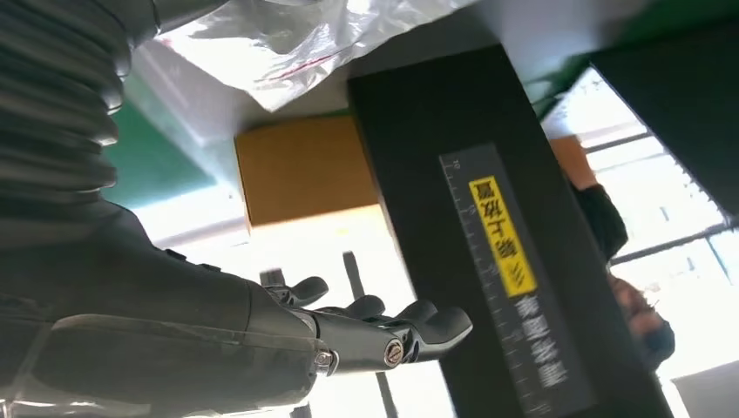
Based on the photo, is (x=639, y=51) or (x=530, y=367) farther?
(x=639, y=51)

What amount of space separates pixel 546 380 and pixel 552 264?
3.28 inches

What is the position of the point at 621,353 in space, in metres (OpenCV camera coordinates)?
(0.180, 0.100, 0.265)

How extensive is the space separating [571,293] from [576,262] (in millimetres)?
24

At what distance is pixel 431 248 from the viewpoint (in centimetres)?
28.8

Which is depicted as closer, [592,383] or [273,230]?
[592,383]

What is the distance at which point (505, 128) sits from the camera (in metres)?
0.31

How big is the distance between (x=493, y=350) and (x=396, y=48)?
9.74 inches

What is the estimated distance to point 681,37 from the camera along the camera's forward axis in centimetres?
43.0

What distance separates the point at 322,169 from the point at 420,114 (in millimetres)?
130

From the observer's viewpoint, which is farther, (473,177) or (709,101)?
(709,101)

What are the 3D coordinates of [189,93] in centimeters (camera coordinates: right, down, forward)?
(-14.2, -9.5, 29.6)

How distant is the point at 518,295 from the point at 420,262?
3.00 inches

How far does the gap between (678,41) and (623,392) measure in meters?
0.41

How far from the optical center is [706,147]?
0.38 metres

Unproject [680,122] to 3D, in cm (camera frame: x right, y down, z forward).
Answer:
(33.2, -9.8, 39.6)

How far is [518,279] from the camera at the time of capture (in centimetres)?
28.0

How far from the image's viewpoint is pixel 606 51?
41.8 centimetres

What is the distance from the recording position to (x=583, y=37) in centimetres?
37.2

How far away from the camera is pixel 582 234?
28.8cm

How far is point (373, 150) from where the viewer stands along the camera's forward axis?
312 millimetres
